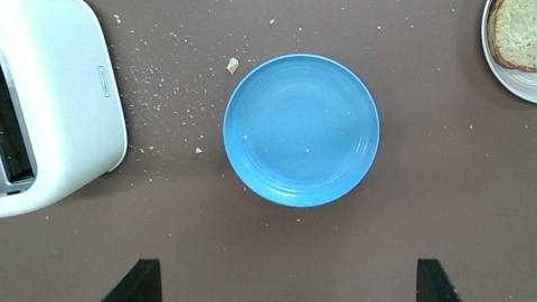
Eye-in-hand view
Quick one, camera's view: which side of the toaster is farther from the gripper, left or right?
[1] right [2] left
2
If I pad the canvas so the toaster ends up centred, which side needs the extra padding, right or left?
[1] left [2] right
1
